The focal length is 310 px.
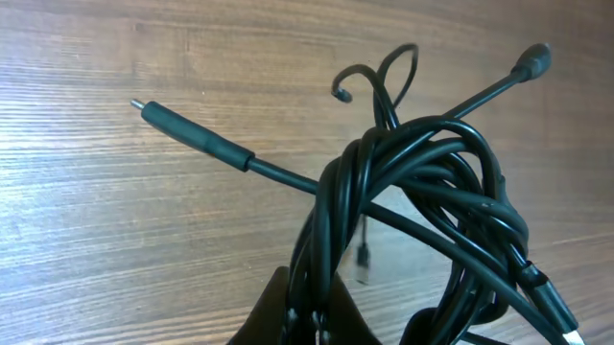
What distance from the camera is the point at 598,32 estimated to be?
470 millimetres

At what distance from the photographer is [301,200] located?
271 millimetres

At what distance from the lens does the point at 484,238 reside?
103 mm

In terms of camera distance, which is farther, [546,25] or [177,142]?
[546,25]

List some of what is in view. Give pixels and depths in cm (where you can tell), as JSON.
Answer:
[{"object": "cables", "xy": [412, 192]}, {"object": "counter", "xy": [97, 240], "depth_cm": 21.4}]

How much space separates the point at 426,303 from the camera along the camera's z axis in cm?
30.9

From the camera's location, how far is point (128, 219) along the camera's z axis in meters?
0.222

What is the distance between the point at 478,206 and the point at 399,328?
24.2cm

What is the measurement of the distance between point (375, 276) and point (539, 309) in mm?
206

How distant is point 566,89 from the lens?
428mm

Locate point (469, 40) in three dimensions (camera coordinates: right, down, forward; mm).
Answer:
(192, -158, 367)

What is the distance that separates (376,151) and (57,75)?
0.235m

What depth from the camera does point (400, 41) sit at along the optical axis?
328 mm

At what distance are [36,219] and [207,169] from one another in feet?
0.372

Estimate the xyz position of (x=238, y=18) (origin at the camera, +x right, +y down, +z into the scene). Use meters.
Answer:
(-0.059, -0.133, 0.265)

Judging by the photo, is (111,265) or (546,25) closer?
(111,265)

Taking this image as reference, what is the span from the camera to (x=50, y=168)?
208 mm

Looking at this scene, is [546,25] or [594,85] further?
[594,85]
